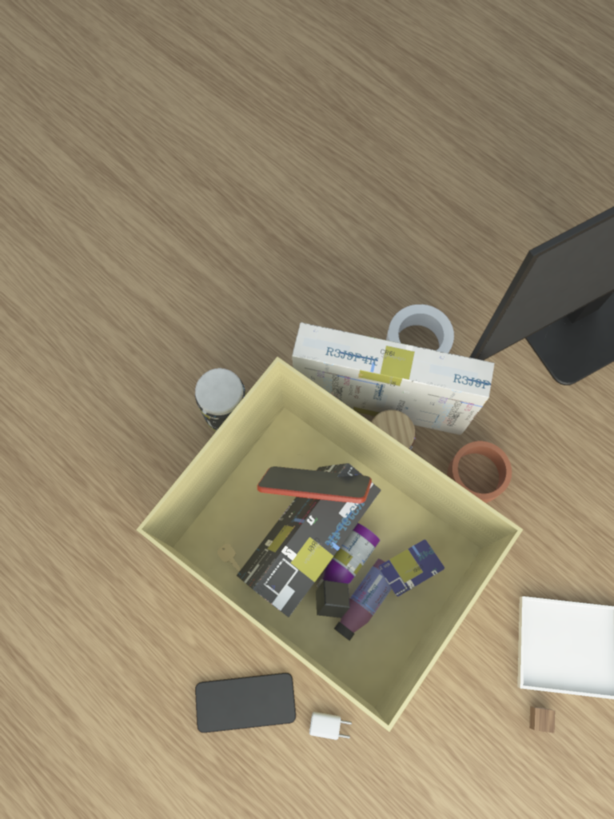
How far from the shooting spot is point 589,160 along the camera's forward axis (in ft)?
4.419

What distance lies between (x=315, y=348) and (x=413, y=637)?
0.466 metres

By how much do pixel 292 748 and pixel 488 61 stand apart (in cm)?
129.4

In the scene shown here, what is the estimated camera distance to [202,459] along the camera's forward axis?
978mm

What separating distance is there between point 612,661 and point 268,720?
52.3 cm

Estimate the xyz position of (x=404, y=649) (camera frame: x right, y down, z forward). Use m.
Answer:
(0.149, 0.365, 1.091)

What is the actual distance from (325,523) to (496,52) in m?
1.030

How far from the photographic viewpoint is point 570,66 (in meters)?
1.411

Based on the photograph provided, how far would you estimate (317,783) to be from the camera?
104.1 cm

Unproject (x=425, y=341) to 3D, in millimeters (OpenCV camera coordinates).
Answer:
(205, -118, 1243)

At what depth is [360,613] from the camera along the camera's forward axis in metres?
1.066

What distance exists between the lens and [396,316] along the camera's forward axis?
3.953ft

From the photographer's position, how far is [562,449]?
1.184 metres

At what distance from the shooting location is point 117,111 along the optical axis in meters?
1.391

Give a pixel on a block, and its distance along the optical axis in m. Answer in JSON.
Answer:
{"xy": [542, 719], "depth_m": 1.039}

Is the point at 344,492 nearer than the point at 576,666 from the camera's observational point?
Yes

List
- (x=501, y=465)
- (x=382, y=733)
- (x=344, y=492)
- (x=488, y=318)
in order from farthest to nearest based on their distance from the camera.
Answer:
(x=488, y=318) → (x=501, y=465) → (x=382, y=733) → (x=344, y=492)

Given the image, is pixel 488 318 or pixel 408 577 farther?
pixel 488 318
